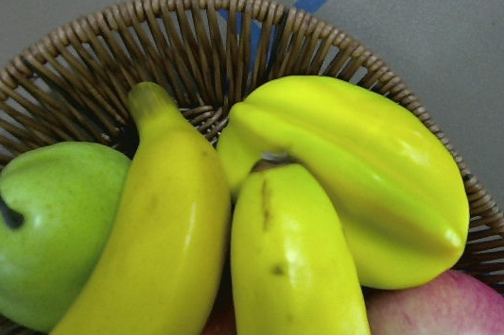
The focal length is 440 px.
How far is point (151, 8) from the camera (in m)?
0.178
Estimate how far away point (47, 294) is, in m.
0.144
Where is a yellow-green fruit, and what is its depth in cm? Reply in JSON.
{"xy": [303, 325], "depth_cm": 11.7}
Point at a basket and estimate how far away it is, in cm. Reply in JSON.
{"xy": [210, 46], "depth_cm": 19.5}
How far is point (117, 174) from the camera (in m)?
0.161
